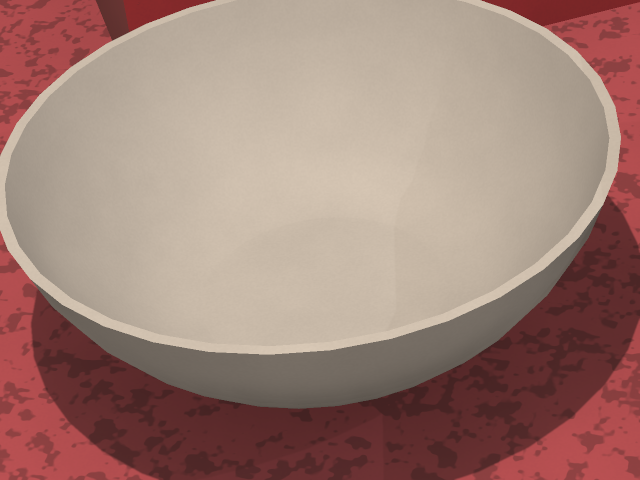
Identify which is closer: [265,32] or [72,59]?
[265,32]

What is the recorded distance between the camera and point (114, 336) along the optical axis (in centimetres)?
49.1

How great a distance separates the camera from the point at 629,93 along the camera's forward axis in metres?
0.64

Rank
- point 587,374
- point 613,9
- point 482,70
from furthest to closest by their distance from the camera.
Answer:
point 613,9 → point 482,70 → point 587,374

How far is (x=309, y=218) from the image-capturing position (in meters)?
0.60

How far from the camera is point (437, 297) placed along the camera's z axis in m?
0.56

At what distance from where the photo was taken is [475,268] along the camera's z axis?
0.57m

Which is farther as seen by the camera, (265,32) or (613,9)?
(613,9)

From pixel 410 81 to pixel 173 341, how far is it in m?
0.15

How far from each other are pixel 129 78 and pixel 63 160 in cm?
3.6

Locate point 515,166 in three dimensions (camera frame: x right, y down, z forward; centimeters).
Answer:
(5.5, -2.1, 57.6)

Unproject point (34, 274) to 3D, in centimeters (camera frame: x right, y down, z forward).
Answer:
(-7.1, 0.9, 50.7)

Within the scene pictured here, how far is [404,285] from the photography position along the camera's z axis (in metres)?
0.57

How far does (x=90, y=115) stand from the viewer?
0.58 m

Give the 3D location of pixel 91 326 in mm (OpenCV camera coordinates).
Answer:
(-56, 21, 496)

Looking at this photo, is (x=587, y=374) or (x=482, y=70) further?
(x=482, y=70)

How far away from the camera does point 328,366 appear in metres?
0.48

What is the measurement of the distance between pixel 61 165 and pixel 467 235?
0.12 metres

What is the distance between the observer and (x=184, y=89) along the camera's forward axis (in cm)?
60.0

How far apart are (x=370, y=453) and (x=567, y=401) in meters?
0.05

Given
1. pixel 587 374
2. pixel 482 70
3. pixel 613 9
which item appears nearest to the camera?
pixel 587 374

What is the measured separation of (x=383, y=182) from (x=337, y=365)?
0.426 feet
